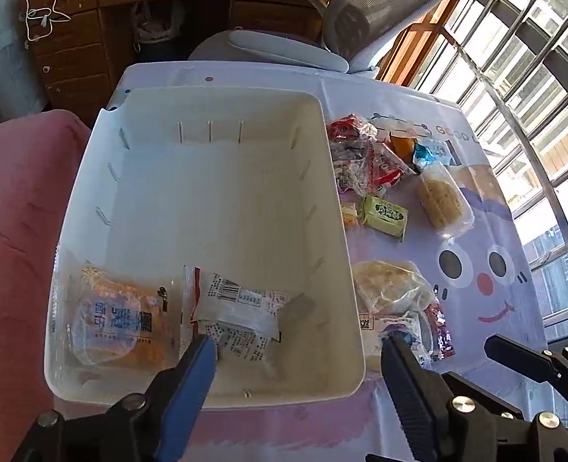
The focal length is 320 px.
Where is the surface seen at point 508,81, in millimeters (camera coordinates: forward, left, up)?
(525, -503, 359)

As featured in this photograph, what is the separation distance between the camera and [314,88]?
49.3 cm

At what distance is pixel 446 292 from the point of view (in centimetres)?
35.6

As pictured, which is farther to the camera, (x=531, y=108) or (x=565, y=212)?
(x=531, y=108)

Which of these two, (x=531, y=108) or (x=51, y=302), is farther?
(x=531, y=108)

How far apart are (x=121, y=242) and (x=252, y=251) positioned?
0.481 ft

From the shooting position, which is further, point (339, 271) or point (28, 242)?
point (28, 242)

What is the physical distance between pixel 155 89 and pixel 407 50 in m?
0.838

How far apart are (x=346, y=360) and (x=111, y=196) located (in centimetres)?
30.5

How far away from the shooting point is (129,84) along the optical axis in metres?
0.437

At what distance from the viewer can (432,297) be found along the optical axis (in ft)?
1.002

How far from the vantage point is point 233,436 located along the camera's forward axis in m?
0.247

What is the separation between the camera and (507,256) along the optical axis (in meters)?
0.408

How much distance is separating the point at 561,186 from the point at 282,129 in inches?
20.66

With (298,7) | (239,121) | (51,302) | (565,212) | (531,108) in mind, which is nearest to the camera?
(51,302)

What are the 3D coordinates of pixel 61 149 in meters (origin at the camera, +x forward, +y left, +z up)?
(0.554, 0.489, 0.192)

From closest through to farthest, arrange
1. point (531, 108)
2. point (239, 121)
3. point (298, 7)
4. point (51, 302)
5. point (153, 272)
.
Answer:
point (51, 302) → point (153, 272) → point (239, 121) → point (531, 108) → point (298, 7)

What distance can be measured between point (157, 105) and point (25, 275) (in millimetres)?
407

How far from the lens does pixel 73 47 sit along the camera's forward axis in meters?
0.890

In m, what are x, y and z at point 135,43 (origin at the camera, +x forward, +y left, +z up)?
(1.226, 0.728, 0.937)

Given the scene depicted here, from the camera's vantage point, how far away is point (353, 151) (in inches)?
15.12

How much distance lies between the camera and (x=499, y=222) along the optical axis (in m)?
0.438

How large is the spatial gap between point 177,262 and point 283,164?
0.179 meters
